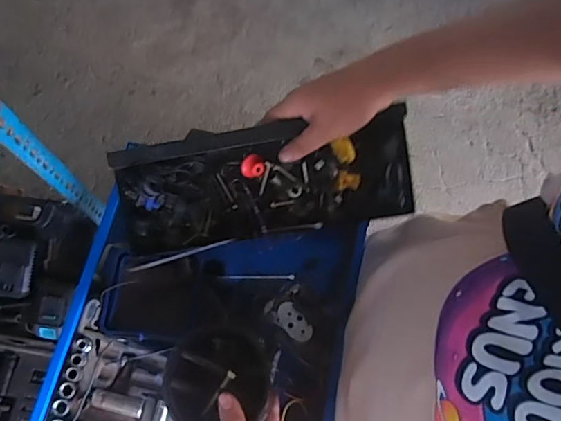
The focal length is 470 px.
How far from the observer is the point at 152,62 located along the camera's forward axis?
4.737 feet

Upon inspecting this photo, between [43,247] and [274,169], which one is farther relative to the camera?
[43,247]

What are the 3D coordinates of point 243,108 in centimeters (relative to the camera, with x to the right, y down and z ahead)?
(-11.3, -30.5, 138.2)

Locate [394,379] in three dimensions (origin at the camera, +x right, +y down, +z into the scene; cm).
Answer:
(7.7, 11.6, 33.7)

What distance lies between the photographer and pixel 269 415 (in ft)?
1.604

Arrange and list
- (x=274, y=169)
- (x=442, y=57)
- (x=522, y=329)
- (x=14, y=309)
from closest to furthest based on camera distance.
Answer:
(x=522, y=329) → (x=442, y=57) → (x=274, y=169) → (x=14, y=309)

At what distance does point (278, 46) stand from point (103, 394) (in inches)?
47.36

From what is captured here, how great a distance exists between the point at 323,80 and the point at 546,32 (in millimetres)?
182

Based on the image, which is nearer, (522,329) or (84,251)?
(522,329)

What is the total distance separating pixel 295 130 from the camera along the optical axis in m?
0.461

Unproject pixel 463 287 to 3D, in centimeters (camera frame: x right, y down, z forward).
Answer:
(11.1, 4.7, 30.2)

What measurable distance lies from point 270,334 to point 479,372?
14.94 inches

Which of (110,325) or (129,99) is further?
(129,99)

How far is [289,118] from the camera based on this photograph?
0.459 meters

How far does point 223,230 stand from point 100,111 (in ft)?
3.396

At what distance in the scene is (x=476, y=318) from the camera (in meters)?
0.279

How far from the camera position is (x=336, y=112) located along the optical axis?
439mm

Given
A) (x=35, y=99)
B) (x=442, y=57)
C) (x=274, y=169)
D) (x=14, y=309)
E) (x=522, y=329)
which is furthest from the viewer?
(x=35, y=99)

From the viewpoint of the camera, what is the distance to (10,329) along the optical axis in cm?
88.9

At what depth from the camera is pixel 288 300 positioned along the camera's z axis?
0.619 metres

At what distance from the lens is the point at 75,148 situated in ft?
4.430

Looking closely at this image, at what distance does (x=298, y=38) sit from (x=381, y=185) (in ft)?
3.734

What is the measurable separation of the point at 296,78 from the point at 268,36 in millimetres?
178
